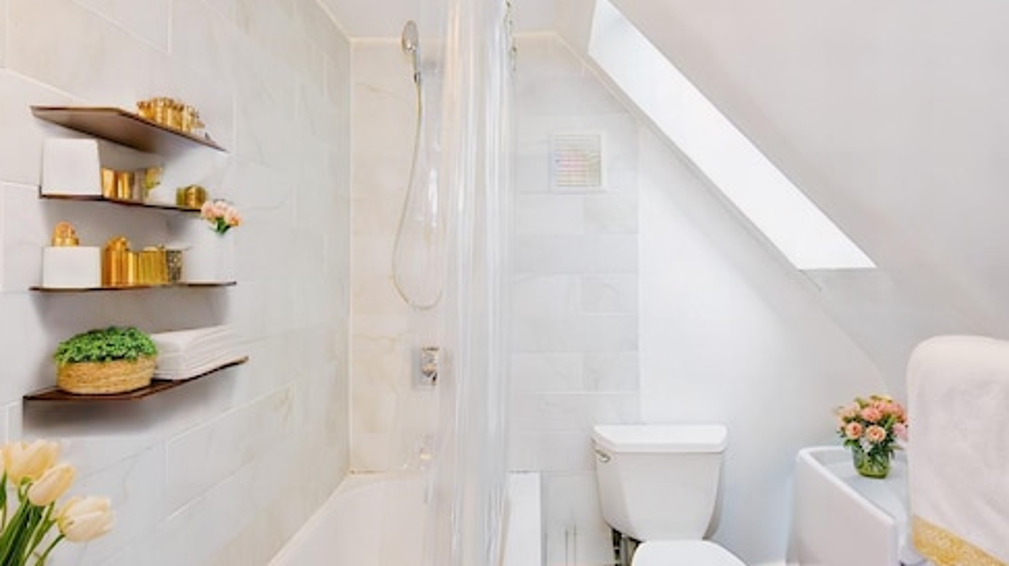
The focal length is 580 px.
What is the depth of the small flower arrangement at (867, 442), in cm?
198.8
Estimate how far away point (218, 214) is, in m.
1.332
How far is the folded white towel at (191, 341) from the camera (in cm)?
121.0
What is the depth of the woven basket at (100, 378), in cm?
99.4
